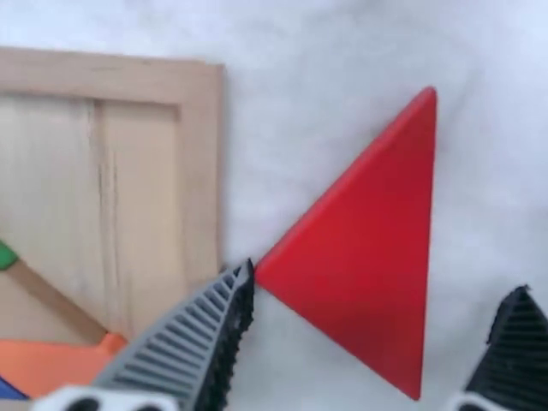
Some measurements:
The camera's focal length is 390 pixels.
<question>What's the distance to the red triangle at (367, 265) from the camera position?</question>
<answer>4.3 inches</answer>
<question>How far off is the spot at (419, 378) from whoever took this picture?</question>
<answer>4.9 inches</answer>
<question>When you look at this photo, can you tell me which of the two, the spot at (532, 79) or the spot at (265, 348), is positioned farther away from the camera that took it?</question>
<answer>the spot at (265, 348)</answer>
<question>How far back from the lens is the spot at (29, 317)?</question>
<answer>4.7 inches</answer>
